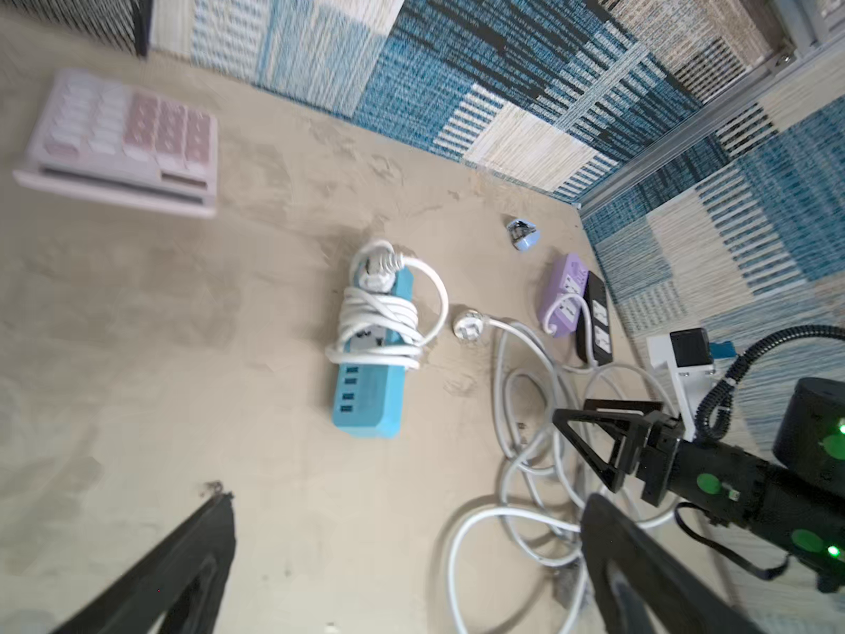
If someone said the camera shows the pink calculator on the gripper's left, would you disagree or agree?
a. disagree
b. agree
b
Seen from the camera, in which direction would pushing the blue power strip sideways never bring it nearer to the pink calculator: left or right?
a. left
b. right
b
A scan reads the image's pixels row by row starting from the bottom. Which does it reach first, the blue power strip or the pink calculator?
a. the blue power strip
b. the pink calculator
a
